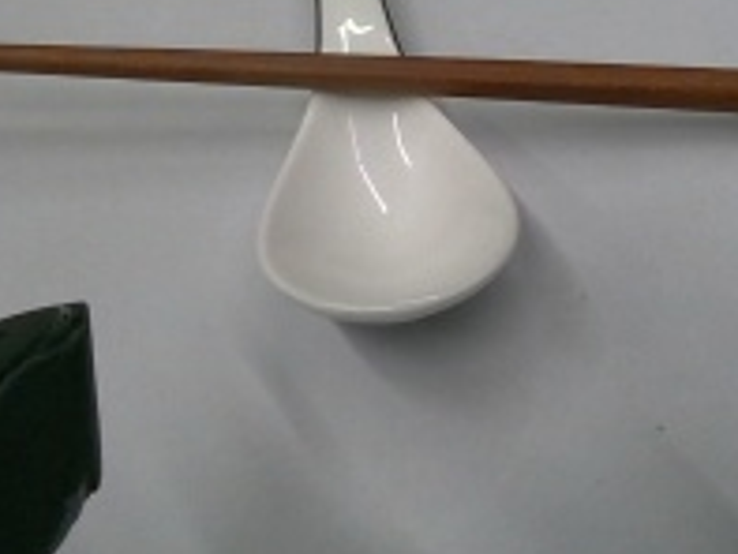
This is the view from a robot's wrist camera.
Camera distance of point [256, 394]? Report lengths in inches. 5.4 inches
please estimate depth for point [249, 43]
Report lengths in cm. 19.0 centimetres
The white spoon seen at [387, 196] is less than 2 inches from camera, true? no
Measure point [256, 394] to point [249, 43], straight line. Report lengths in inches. 3.6 inches
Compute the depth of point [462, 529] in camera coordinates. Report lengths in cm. 11.8 centimetres
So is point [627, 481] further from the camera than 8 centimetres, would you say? yes
